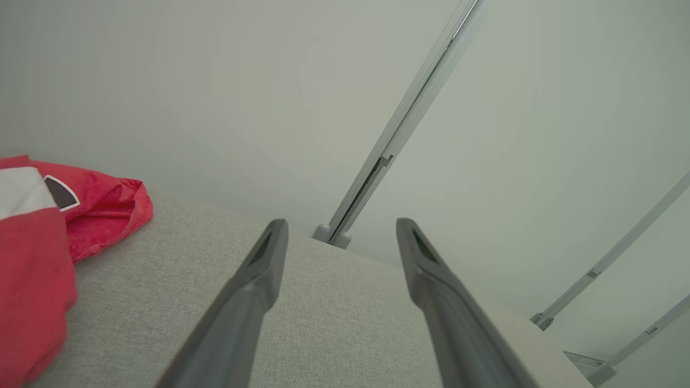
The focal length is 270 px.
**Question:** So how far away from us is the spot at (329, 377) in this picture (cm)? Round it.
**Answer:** About 24 cm.

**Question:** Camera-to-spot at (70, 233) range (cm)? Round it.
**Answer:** About 24 cm.

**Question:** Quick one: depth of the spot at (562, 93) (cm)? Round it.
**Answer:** About 72 cm.

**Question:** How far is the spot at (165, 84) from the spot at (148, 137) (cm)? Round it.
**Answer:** About 13 cm.

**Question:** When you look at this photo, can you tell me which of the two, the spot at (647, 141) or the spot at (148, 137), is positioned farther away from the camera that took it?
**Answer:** The spot at (647, 141).

